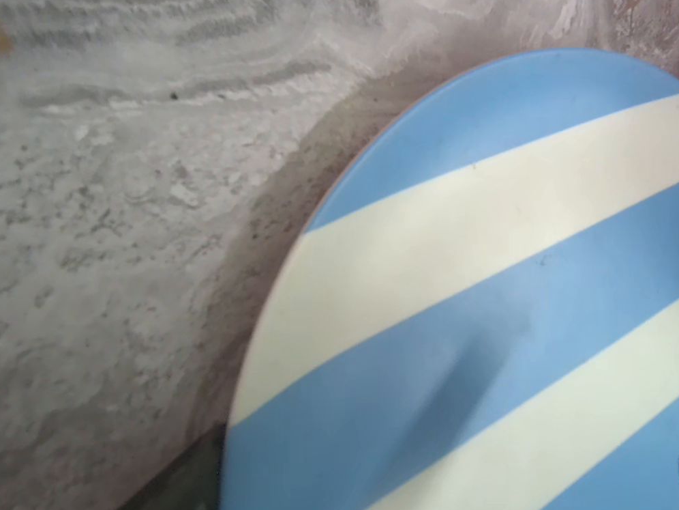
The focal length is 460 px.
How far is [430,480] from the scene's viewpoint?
12.0 centimetres

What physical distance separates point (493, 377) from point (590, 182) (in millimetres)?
62

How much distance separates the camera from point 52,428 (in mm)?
107

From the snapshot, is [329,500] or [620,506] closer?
[329,500]

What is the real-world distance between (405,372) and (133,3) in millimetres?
97

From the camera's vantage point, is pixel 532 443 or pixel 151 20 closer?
pixel 151 20

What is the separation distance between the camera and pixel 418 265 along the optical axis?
115 millimetres

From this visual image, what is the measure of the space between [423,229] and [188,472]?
0.209 feet

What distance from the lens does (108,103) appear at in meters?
0.106

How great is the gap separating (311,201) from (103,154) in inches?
1.65

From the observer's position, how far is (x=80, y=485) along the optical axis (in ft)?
0.355

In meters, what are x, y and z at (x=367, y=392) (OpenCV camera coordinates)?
(0.008, 0.029, 0.113)

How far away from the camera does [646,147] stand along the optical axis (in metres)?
0.129

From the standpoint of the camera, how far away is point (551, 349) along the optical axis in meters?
0.127

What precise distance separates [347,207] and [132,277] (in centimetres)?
4.4

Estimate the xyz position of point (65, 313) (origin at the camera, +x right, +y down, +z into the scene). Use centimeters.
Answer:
(-4.9, 0.9, 10.6)

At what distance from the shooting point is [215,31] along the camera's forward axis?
0.362ft

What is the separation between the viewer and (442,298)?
0.118m

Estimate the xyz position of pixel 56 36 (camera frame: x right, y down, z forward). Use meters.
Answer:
(-0.053, -0.041, 0.103)

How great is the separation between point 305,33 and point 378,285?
2.40 inches

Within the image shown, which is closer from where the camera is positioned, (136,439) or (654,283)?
(136,439)
